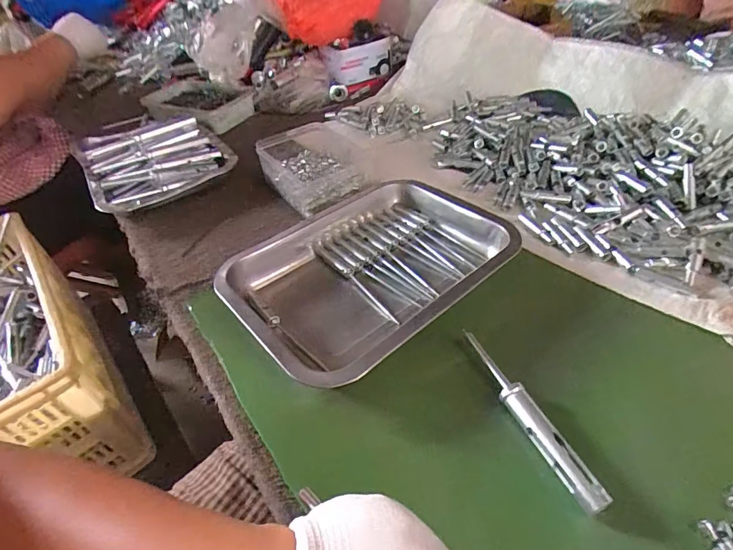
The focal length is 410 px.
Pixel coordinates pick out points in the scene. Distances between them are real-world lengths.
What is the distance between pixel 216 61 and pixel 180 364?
68.6cm

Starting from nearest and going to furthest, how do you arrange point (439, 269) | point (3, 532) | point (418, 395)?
point (3, 532)
point (418, 395)
point (439, 269)

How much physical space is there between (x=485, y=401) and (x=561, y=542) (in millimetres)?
97

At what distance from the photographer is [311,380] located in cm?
29.1

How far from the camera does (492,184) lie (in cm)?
50.6

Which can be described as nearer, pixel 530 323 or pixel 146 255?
pixel 530 323

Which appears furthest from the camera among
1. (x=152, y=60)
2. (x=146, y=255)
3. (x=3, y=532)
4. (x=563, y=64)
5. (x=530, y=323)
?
(x=152, y=60)

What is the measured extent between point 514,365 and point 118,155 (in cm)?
55.5

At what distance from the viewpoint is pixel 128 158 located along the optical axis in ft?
1.82

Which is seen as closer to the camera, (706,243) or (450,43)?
(706,243)

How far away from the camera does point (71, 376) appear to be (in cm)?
49.7

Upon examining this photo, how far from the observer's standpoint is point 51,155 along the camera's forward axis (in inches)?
33.64

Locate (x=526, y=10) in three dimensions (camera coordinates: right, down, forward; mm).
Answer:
(362, -598, 937)

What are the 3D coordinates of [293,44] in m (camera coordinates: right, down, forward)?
(-0.140, -0.445, 0.798)

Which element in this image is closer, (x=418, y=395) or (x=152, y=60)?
(x=418, y=395)

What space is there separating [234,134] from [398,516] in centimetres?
68.8

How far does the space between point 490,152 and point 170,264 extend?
1.387ft

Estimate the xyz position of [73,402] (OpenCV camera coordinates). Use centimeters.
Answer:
(-36.9, 16.1, 52.2)

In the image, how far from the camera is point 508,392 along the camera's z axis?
297mm

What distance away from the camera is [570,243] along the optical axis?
1.374 ft

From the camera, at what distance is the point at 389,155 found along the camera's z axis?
0.62 m

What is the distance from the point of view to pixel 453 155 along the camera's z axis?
56.0 centimetres

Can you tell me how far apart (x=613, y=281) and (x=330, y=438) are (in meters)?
0.29
